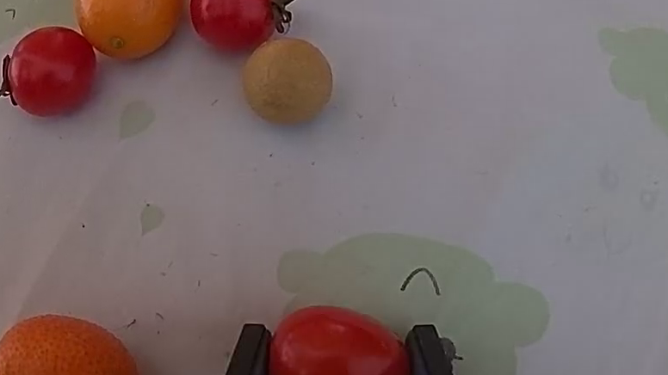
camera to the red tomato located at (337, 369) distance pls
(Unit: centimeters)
I'd estimate 10.4 cm.
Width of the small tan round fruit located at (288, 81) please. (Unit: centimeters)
Looks like 2.2 cm.
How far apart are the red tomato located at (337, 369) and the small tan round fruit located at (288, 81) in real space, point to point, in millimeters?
68 mm
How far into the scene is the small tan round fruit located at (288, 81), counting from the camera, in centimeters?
12.7 cm or so.
